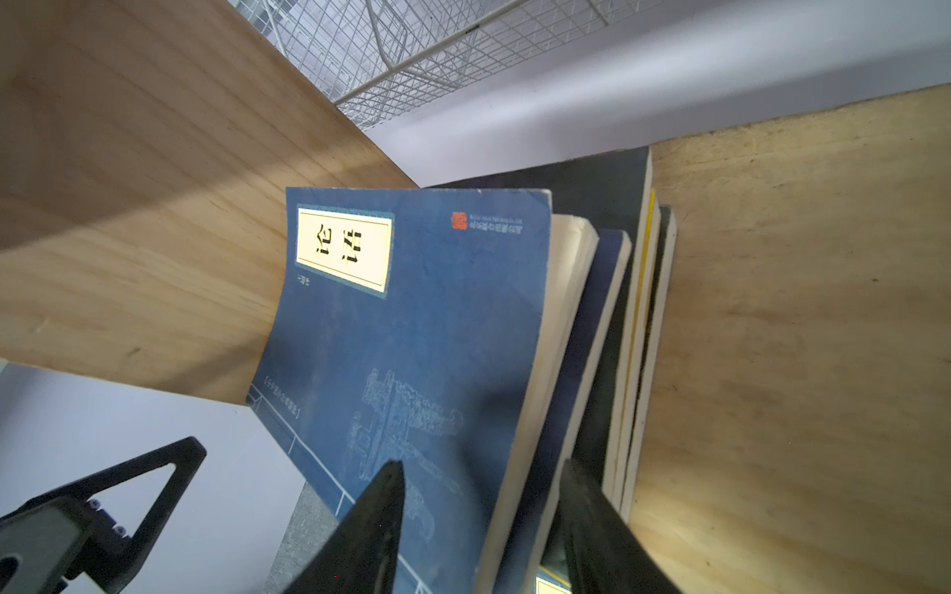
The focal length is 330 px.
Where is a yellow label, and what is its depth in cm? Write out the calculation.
Position in the image: (344, 242)
Edge pixels: (339, 278), (347, 213)
Apparent size = sqrt((347 - 339)^2 + (278 - 213)^2) = 65 px
Real size ≈ 3.1 cm
Distance from the camera = focal length * real size / apparent size = 330 * 3.1 / 65 = 15.7 cm
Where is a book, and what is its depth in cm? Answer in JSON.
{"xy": [434, 283], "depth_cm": 12.4}
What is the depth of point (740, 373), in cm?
12.7
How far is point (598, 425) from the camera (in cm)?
10.9
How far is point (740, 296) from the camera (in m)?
0.137
